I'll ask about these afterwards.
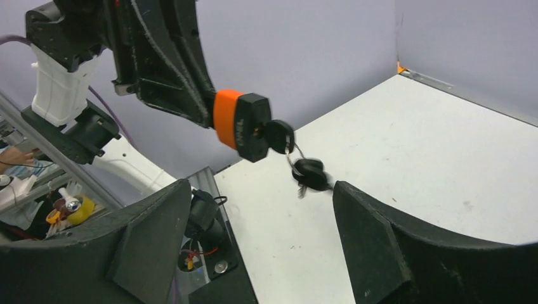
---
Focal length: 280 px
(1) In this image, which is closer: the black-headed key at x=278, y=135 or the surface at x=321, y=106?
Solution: The black-headed key at x=278, y=135
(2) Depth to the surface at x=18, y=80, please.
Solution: 60 centimetres
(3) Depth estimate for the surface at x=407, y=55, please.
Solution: 90 centimetres
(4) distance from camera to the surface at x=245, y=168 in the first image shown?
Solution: 84 centimetres
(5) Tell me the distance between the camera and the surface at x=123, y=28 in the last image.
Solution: 22 centimetres
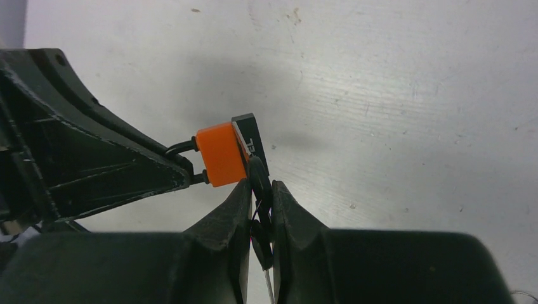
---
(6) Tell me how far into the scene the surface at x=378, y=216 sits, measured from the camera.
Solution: 24 centimetres
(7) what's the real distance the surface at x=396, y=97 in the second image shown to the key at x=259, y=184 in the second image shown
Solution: 16 centimetres
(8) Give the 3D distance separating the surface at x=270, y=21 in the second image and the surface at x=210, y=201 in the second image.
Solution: 21 centimetres
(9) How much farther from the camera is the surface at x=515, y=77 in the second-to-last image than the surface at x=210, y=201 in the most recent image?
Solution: 30 centimetres
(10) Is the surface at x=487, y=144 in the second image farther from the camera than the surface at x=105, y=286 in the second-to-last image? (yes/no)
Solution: Yes
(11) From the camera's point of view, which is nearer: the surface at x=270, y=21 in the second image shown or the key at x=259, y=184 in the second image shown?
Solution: The key at x=259, y=184 in the second image shown
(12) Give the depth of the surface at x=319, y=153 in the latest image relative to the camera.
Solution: 26 centimetres
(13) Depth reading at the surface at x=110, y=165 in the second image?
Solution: 17 centimetres
